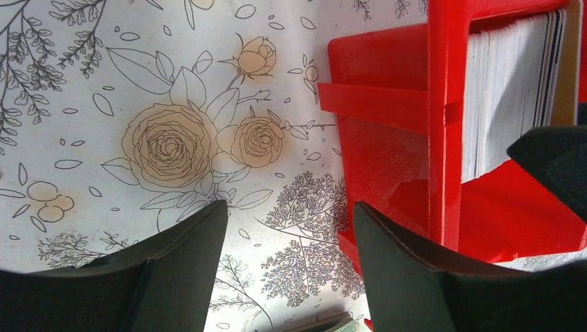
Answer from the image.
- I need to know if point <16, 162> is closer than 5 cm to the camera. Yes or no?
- no
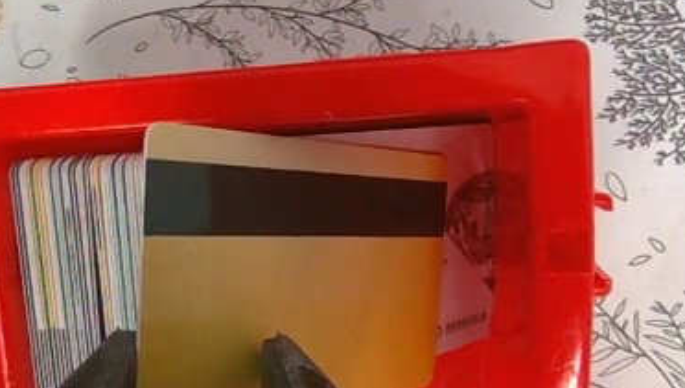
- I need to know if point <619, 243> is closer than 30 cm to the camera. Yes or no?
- yes
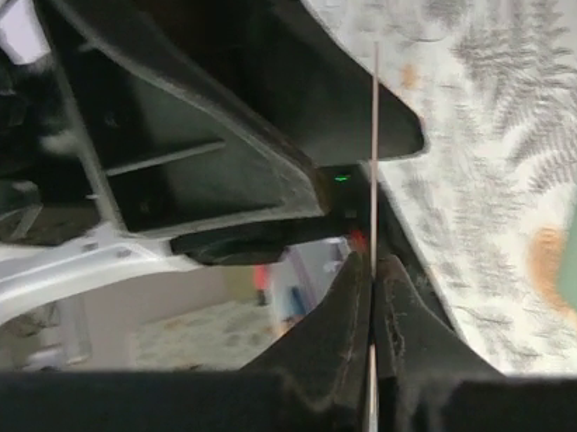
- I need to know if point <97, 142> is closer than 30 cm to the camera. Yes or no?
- yes
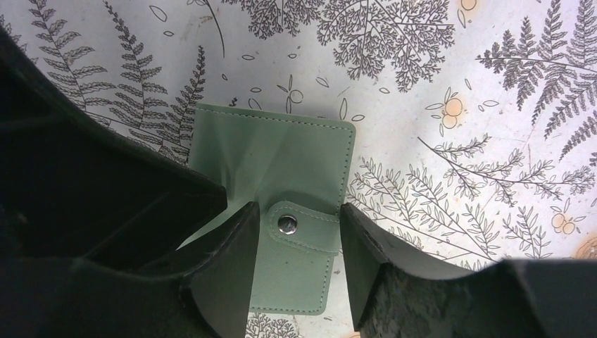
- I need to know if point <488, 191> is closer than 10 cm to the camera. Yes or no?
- no
